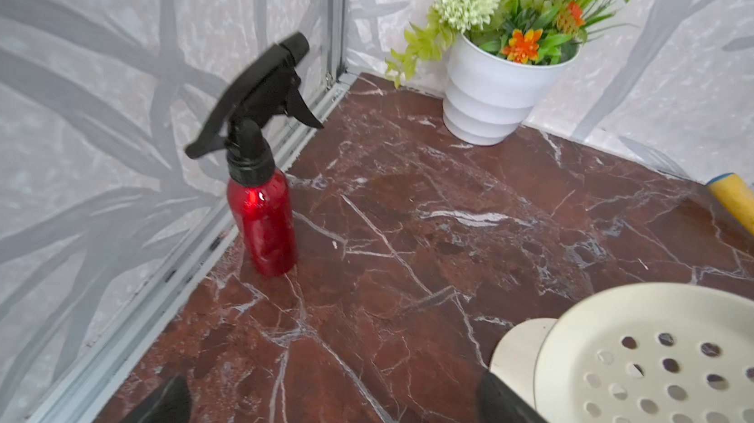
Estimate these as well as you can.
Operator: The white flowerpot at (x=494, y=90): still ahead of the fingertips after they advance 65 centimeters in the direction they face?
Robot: no
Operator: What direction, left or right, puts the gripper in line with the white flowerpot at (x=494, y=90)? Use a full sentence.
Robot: To center on the white flowerpot at (x=494, y=90), the arm must translate right.
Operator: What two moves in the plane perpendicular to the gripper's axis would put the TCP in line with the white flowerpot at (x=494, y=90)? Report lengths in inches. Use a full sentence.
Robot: The sideways and vertical offset from the gripper's axis to the white flowerpot at (x=494, y=90) is 6.9 inches to the right and 2.2 inches up.
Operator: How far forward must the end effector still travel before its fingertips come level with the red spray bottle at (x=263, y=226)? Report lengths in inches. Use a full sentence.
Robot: Counting only the direction the gripper points, the red spray bottle at (x=263, y=226) is ahead of the jaw tips by 5.8 inches.
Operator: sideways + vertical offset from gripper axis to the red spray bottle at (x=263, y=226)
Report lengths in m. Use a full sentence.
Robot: In the gripper's frame, pointing the fingers straight at the red spray bottle at (x=263, y=226) calls for a shift of 0.055 meters to the left and 0.024 meters down.
